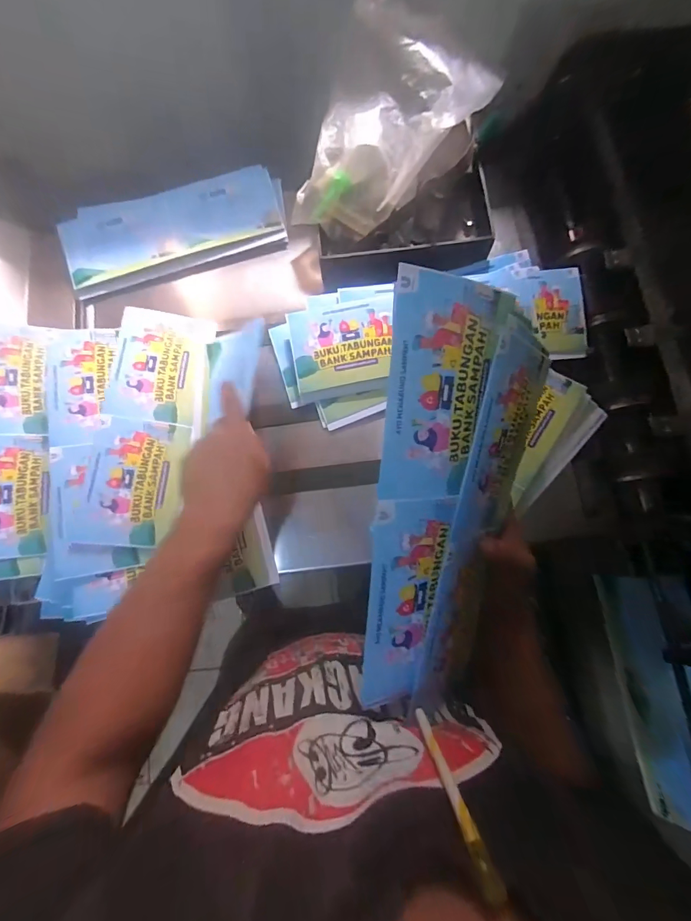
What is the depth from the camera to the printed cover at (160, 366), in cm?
53.0
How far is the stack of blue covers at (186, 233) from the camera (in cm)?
58.5
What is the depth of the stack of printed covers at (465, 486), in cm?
32.0
